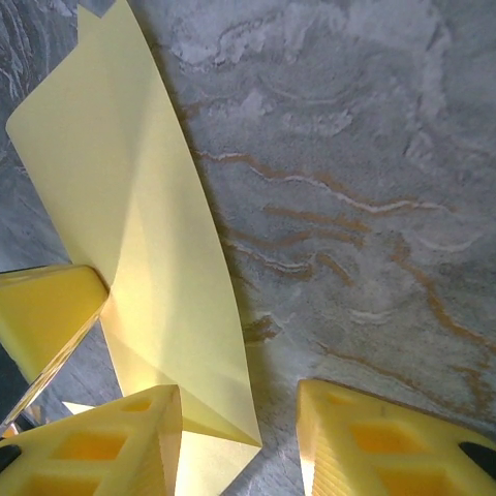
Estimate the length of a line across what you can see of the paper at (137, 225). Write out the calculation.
True span ≈ 13.8 cm
Edge pixels: (65, 59), (243, 467)
Span in the image = √((243 − 65)² + (467 − 59)²) = 445 px
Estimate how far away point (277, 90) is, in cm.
7.1
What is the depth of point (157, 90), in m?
0.091
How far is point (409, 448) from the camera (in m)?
0.068
